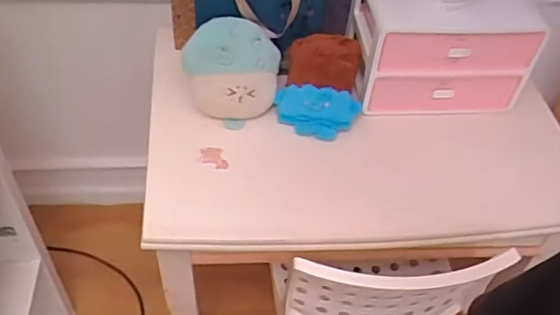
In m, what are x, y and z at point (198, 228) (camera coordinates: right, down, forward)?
(-0.147, 0.129, 1.016)

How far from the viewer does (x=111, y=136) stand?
5.782 ft

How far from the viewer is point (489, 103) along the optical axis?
1.223 metres

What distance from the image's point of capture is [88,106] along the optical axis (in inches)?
65.55

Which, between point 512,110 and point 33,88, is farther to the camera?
point 33,88

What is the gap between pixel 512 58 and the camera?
114.3 centimetres

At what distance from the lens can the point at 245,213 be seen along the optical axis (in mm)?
1095

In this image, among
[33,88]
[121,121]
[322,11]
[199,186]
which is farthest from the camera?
[121,121]

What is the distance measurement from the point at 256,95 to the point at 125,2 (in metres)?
0.457

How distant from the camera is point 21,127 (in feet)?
5.268

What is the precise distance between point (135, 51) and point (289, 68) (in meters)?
0.508

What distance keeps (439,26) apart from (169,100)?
0.542 metres

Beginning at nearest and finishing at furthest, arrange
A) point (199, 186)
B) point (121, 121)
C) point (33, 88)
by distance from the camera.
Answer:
point (199, 186) < point (33, 88) < point (121, 121)

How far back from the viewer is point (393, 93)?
3.877 feet

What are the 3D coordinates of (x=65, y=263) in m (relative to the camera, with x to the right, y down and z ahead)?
(-0.667, 0.331, 1.738)

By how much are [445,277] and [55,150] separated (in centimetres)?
126.7

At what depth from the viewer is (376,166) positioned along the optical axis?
1.271 m

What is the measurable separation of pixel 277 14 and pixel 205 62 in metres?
0.193

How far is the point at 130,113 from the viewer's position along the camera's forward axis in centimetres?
174.5

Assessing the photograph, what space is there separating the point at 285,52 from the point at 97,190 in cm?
97.6

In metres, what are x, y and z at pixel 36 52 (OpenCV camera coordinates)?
(-0.636, -0.273, 1.460)

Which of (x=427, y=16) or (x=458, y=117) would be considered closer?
(x=427, y=16)

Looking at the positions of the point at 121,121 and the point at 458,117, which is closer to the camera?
the point at 458,117
